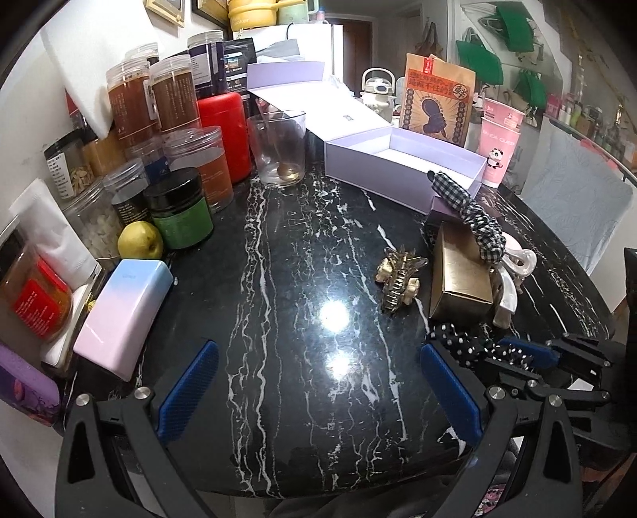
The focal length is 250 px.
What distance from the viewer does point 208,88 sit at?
0.27 metres

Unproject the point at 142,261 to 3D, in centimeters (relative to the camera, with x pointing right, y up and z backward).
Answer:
(-17.5, 0.8, -19.9)

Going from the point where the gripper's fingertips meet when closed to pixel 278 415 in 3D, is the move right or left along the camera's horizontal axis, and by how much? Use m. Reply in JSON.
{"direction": "left", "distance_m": 0.026}

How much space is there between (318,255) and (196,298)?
0.418 ft

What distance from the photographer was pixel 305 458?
0.12m

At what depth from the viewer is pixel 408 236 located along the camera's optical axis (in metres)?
0.27

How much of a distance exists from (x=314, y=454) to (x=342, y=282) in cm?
14.6

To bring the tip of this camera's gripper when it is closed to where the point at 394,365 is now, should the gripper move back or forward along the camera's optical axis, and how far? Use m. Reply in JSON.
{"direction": "forward", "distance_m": 0.032}

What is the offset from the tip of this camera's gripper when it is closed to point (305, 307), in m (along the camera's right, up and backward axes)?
(-0.009, 0.004, -0.072)

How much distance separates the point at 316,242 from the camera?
261mm

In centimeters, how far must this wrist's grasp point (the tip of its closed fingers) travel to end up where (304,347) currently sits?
5.2

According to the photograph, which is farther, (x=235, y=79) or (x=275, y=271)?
(x=235, y=79)

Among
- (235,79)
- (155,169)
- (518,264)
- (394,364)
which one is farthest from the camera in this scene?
(235,79)

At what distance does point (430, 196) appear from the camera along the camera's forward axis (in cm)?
27.7

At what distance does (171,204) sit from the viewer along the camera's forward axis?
0.22 m

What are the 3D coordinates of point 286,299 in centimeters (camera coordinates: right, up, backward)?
(-2.7, -2.5, -20.9)

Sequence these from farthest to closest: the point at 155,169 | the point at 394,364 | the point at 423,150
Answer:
the point at 423,150 > the point at 155,169 > the point at 394,364

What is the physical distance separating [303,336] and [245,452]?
97 mm

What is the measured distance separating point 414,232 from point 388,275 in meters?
0.10

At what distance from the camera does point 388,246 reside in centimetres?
25.3

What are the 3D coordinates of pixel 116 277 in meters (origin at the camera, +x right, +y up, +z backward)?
(-0.203, -0.008, -0.184)

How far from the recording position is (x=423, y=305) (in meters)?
0.20

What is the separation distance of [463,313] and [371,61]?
3989mm

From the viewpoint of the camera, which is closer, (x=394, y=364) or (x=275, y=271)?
(x=394, y=364)

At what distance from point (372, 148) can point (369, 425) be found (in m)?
0.47

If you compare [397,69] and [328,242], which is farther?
[397,69]

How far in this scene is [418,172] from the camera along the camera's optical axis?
0.886 feet
